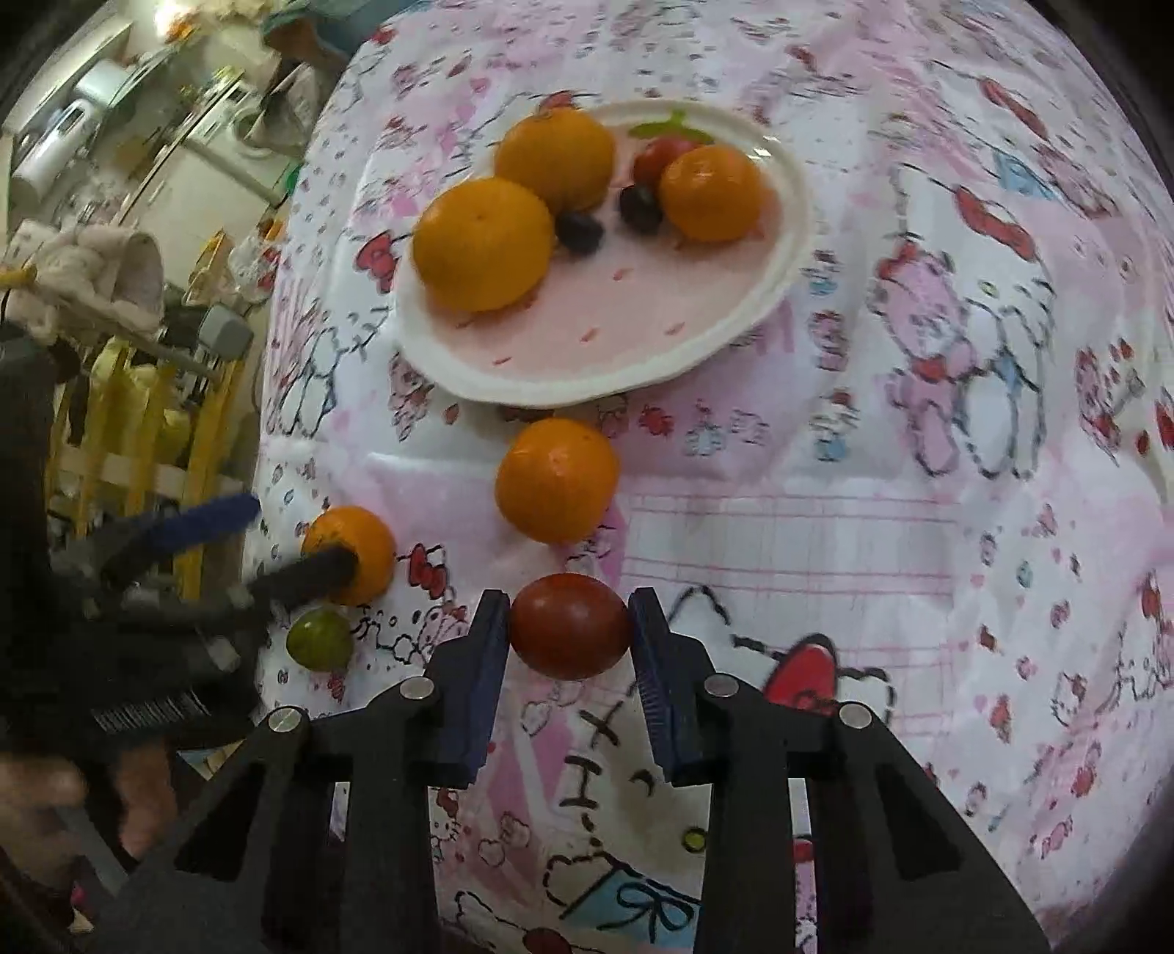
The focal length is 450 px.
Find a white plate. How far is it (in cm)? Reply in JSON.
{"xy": [467, 356], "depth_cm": 18.4}
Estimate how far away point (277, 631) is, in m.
0.201
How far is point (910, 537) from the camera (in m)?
0.111
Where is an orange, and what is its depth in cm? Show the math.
Position in the image: (560, 472)
Edges: (528, 537), (584, 425)
Apparent size = √((584 − 528)² + (537 − 425)²) = 125 px
Real size ≈ 4.0 cm
Depth = focal length × real size / apparent size = 450 × 4.0 / 125 = 14.4 cm
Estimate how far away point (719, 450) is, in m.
0.147
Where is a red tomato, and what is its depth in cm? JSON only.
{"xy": [662, 150], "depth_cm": 16.4}
